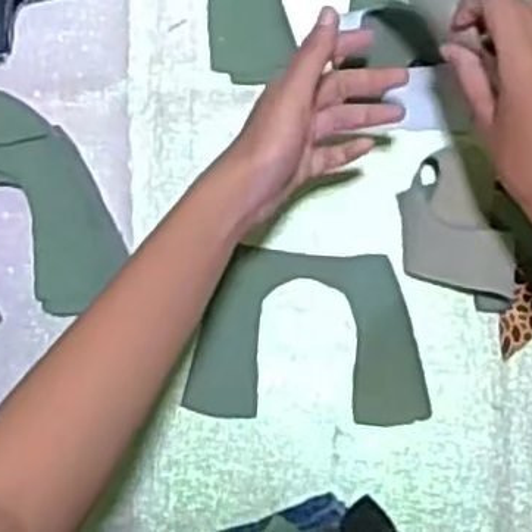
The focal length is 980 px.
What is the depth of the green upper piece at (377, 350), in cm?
68.3
